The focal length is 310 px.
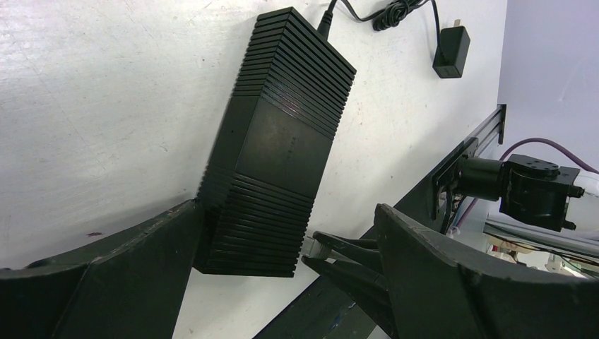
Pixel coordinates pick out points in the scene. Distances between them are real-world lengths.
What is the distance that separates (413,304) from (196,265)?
0.098 meters

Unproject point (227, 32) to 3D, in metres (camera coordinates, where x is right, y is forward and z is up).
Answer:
(-0.037, 0.160, 0.074)

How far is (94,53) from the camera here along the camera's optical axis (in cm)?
11.9

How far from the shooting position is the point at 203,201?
0.154 meters

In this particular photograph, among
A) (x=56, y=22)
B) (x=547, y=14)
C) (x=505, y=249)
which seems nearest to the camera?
(x=56, y=22)

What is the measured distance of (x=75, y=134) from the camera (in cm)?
11.9

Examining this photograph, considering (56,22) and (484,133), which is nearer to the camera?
(56,22)

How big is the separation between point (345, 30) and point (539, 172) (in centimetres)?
33.1

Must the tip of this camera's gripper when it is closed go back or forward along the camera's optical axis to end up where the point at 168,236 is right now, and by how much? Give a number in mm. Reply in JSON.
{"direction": "back", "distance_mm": 37}

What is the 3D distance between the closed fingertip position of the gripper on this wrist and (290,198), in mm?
27

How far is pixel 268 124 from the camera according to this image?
15.6 centimetres

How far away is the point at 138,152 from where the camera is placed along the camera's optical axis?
0.452ft

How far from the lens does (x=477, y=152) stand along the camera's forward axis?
0.575 meters

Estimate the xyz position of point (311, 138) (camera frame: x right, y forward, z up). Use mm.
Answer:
(8, 181, 21)

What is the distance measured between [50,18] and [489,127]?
0.695 metres

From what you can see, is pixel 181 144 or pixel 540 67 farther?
pixel 540 67

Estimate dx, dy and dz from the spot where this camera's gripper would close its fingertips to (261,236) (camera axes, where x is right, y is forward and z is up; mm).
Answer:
(-15, 15, -17)

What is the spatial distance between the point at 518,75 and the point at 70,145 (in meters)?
0.774

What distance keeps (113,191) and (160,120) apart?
0.038 metres

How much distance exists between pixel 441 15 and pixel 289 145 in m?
0.306

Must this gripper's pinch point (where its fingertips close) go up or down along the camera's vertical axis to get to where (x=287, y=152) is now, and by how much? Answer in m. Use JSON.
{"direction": "up", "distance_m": 0.028}

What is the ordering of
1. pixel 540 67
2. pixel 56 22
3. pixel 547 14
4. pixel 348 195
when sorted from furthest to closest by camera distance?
pixel 540 67 > pixel 547 14 > pixel 348 195 > pixel 56 22

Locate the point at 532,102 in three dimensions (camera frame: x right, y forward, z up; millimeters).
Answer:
(492, 633, 148)

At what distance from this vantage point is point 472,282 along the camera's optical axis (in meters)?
0.065

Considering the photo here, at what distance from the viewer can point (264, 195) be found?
162mm

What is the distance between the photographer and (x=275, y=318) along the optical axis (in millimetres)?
228

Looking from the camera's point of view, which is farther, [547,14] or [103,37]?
[547,14]
